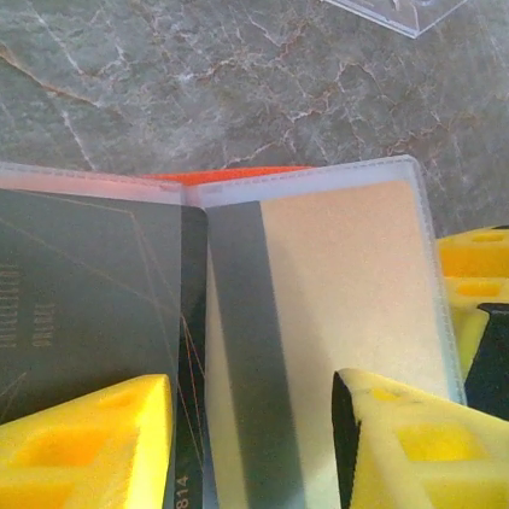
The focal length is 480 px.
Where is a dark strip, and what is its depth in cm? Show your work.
Position in the image: (238, 237)
Opposite edges: (228, 362), (282, 354)
Size in pixels = √((282 − 228)² + (362 − 354)²) = 55 px
Actual size ≈ 1.2 cm
Distance from the camera = focal length × actual size / size in pixels = 480 × 1.2 / 55 = 10.5 cm
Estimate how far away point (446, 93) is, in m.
0.220
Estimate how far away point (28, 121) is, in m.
0.100
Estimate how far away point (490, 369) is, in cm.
10.9
